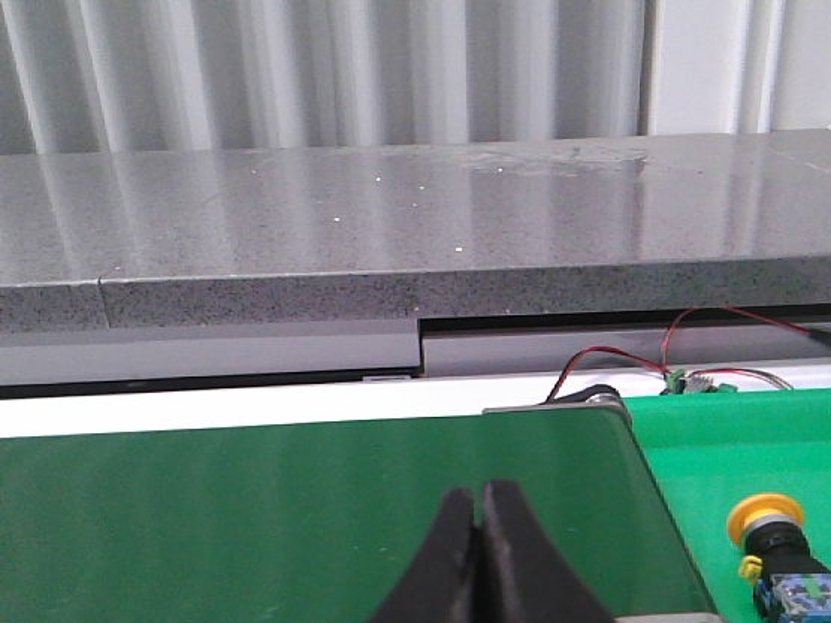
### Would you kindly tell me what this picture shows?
It shows a dark green belt-like surface beside a bright green panel with wires and an orange-topped part, in front of a polished grey stone slab.

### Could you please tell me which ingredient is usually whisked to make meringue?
Egg whites, with sugar.

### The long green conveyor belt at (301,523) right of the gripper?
No

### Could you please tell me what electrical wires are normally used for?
They are used to carry electric power or signals between components.

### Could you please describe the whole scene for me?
A wide dark green surface, which looks like a conveyor belt, lies in front of a speckled grey stone slab, with pale vertical folds or panels behind it. On the right is a brighter green area with an orange-topped part and some thin red and black wires. A dark, blurry shape, probably part of the gripper, pokes up at the bottom of the view.

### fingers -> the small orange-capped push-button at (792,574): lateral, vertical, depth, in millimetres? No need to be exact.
111 millimetres to the right, 99 millimetres down and 117 millimetres forward, relative to the hand.

